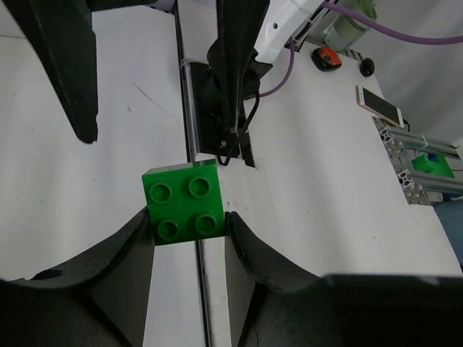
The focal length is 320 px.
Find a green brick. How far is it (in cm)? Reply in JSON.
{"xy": [182, 193], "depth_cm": 13.0}
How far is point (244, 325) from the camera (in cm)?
8.2
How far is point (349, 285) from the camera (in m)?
0.034
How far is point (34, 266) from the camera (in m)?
0.344
